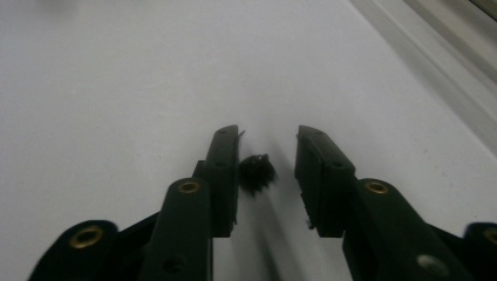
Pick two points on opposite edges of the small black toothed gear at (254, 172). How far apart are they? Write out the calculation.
Physical size ≈ 1.5 cm
Endpoints: (247, 157), (263, 189)
Size in pixels = √((263 − 247)² + (189 − 157)²) = 36 px
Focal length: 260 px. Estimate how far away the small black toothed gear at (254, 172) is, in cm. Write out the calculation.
Depth = focal length × physical size / size in pixels = 260 × 1.5 / 36 = 10.8 cm
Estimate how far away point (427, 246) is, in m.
0.049
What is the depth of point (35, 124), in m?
0.117
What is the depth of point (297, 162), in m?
0.111
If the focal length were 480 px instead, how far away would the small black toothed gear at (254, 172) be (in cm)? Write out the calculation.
Depth = focal length × physical size / size in pixels = 480 × 1.5 / 36 = 20.0 cm
